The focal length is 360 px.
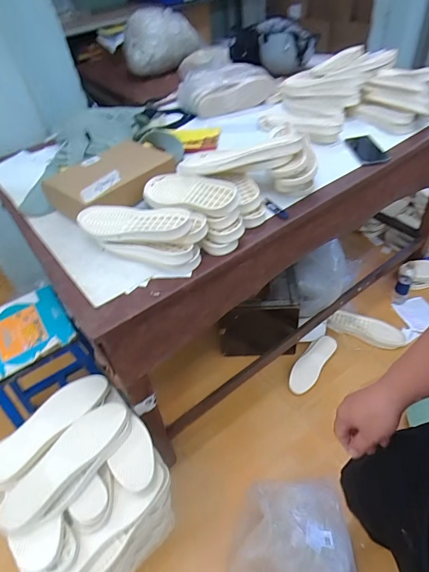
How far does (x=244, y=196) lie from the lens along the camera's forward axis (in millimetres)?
849

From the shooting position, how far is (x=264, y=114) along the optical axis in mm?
1275

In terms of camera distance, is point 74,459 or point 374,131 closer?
point 74,459

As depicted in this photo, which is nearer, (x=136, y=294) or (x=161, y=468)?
(x=136, y=294)

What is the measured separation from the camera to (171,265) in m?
0.733

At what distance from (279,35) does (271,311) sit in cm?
103.8

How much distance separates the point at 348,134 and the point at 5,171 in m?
1.071

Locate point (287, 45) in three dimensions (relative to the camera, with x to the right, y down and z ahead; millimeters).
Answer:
(281, -921, 1384)

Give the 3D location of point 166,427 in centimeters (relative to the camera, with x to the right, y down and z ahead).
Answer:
(-14.7, 43.4, 110.9)

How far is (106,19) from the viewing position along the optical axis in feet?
6.511

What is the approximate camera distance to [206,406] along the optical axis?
1186 millimetres

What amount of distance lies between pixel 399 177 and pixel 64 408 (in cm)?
110.7

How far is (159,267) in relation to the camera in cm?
75.2

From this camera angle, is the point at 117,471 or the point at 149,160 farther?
the point at 149,160

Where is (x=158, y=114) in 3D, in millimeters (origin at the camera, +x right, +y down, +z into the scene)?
(-199, -613, 1290)

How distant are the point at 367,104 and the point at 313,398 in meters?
0.989

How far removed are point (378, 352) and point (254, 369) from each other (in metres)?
0.519

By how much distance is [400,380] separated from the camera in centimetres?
44.8

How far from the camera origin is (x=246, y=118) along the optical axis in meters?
1.288

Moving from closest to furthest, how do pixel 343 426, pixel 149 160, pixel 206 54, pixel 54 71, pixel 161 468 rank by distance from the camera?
1. pixel 343 426
2. pixel 161 468
3. pixel 149 160
4. pixel 54 71
5. pixel 206 54

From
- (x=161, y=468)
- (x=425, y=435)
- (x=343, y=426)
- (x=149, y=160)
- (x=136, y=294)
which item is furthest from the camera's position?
(x=149, y=160)

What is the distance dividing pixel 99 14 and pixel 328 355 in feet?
6.908

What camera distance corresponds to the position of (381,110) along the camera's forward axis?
109.8cm
